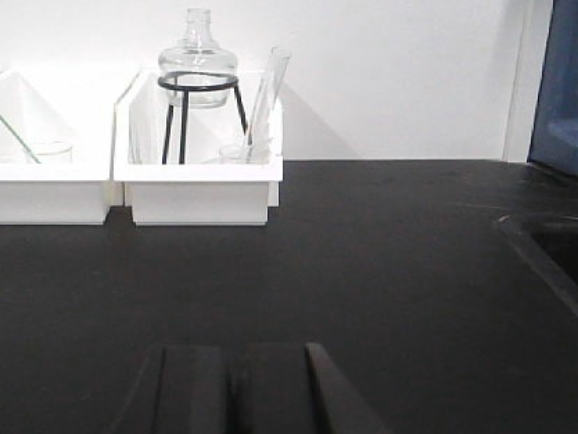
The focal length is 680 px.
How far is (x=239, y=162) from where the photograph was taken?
2.354ft

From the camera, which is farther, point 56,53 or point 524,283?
point 56,53

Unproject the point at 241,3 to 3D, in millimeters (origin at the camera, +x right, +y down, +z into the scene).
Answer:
(-56, -251, 803)

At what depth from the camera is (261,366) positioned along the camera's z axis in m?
0.11

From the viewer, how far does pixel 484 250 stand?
0.63 m

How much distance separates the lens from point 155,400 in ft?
0.32

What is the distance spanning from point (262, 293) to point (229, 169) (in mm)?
158

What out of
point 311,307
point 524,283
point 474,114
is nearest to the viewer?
point 311,307

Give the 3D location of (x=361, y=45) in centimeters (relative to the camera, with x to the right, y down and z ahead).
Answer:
(8.6, -20.8, 83.7)

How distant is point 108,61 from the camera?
2.653 feet

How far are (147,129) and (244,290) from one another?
10.65 inches

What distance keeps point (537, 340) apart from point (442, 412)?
0.12m

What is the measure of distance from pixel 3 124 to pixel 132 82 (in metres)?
0.15

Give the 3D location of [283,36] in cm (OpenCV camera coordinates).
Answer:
(-0.7, -21.6, 82.3)

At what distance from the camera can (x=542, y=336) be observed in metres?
0.50

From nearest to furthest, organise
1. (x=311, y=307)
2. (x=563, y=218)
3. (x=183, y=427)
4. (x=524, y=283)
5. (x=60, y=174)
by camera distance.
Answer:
(x=183, y=427) < (x=311, y=307) < (x=524, y=283) < (x=60, y=174) < (x=563, y=218)

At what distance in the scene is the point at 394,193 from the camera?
754mm

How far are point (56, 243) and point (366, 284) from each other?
0.909 ft

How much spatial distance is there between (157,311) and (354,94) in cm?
45.9

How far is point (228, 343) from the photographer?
46.5 centimetres

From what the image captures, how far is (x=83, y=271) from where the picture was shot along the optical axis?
0.56 metres

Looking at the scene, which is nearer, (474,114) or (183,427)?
(183,427)

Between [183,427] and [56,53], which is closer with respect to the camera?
[183,427]
